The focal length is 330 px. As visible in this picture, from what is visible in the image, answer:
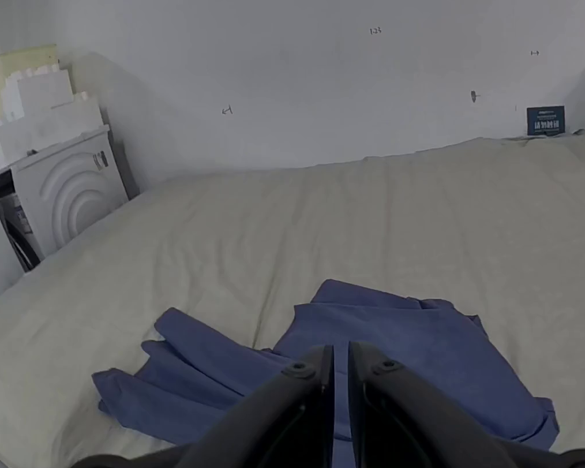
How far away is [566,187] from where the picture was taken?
1.910 feet

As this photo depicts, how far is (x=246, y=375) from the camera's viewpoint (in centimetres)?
39.3

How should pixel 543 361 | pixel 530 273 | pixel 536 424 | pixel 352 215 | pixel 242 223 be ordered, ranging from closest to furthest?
pixel 536 424, pixel 543 361, pixel 530 273, pixel 352 215, pixel 242 223

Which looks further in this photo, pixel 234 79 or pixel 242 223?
pixel 234 79

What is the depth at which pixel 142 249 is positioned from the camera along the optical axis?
0.824m

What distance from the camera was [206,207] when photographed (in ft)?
3.320

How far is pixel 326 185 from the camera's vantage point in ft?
3.173

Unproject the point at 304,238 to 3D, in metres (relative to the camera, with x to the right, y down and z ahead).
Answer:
(0.026, 0.010, 0.695)

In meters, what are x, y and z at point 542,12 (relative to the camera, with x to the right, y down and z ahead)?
(0.902, -0.817, 0.773)

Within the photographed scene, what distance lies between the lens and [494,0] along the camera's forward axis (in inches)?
32.23

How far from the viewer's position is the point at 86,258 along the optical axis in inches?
33.60

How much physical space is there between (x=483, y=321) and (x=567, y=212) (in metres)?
0.368

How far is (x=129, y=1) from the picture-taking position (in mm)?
1151

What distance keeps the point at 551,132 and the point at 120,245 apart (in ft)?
5.185

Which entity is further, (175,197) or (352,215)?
(175,197)

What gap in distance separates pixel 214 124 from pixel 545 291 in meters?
1.313

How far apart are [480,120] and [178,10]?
52.19 inches

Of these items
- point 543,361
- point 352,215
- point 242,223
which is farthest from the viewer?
point 242,223

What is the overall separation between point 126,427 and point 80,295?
1.453 feet

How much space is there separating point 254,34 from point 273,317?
109.2 cm

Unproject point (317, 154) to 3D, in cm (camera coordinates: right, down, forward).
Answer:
(9.7, -31.8, 128.4)

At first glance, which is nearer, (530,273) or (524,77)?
(530,273)

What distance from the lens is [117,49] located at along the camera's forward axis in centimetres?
127.8
